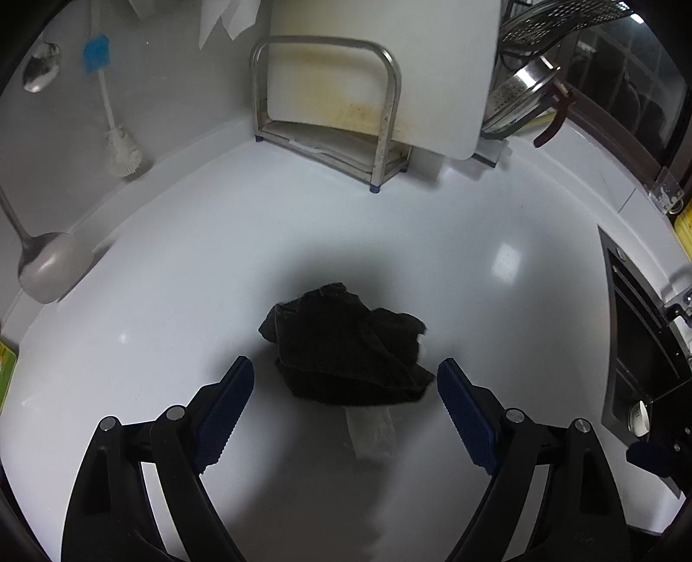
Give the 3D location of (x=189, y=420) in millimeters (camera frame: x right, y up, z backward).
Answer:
(-49, -42, -65)

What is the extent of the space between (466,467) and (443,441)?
0.097 ft

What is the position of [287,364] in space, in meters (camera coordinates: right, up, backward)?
(-0.035, -0.045, -0.150)

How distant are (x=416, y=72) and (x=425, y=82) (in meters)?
0.01

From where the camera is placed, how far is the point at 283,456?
0.14 meters

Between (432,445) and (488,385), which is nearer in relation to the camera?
(432,445)

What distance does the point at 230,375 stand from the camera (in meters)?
0.09

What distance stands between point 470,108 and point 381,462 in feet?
0.94

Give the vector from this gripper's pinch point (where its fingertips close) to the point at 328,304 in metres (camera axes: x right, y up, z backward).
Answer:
(-0.009, 0.026, -0.010)

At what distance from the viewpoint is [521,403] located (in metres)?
0.17

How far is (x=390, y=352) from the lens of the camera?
0.14 metres

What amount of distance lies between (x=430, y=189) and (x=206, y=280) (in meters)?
0.28

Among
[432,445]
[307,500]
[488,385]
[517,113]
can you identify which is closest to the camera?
[307,500]

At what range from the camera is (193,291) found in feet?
0.66

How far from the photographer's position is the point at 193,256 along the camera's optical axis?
0.22 m

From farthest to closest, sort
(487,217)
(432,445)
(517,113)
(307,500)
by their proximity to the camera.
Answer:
1. (487,217)
2. (517,113)
3. (432,445)
4. (307,500)

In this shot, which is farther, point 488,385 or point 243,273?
point 243,273

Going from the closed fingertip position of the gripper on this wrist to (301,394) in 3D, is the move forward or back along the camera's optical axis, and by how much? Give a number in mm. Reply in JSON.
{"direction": "forward", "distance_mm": 28}

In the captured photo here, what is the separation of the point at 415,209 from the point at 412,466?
251 mm

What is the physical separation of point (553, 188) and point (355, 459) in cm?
58.4

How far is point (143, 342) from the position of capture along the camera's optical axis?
0.558ft

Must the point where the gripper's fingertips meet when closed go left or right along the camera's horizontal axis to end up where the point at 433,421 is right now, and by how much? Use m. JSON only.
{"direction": "right", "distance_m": 0.062}

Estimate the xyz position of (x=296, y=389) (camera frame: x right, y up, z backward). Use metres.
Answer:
(-0.031, -0.064, -0.158)

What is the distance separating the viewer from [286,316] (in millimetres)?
145

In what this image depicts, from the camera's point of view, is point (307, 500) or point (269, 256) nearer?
point (307, 500)

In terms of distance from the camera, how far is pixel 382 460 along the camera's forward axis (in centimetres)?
14.7

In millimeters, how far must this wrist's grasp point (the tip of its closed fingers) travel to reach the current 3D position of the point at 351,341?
13
